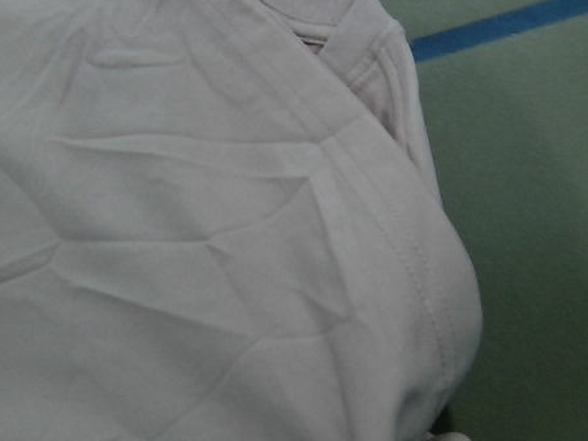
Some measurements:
Query: Could you estimate how far the point at (342,172) is from the camera? Answer in a sentence.
Result: The point at (342,172) sits about 8 in away.
Query: The point at (243,202) to the point at (554,319), how far? Tell me briefly.
Result: About 5 in.
Query: Which is the far one, the point at (494,318) or the point at (349,364)? Answer in a sentence.
Result: The point at (494,318) is the more distant one.
Query: Checking: how far is the point at (227,363) from my camera right now? Tell me briefly.
Result: Depth: 9 in.
Query: What's the length of the vector from the point at (181,290) to the point at (342,172)? Answer in a sentence.
Result: My estimate is 3 in.
Query: What's the distance to the point at (243,202) from the camera position? Answer in a sentence.
Result: The camera is 9 in from the point at (243,202).
Query: Measure the point at (349,364) to the point at (227,363), straight line. Tell me briefly.
Result: approx 2 in
